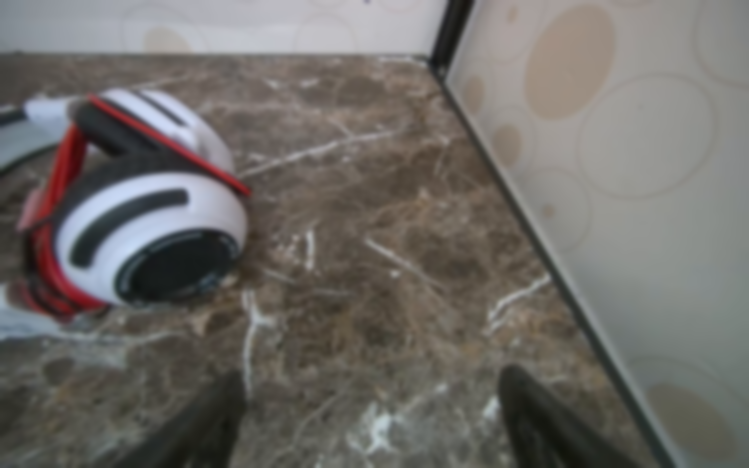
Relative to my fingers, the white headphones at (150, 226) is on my left.
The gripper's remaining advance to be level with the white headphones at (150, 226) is 7 cm.
